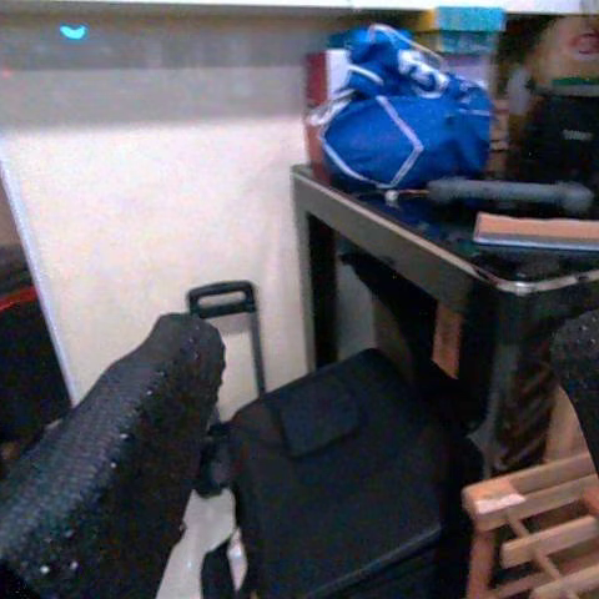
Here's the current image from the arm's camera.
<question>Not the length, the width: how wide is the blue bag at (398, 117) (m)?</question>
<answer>0.269 metres</answer>
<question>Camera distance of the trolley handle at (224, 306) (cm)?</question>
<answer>100.6 centimetres</answer>
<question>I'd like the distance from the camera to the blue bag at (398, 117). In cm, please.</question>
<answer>73.1 centimetres</answer>
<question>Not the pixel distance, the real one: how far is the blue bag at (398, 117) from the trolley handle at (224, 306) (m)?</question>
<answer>0.510 metres</answer>
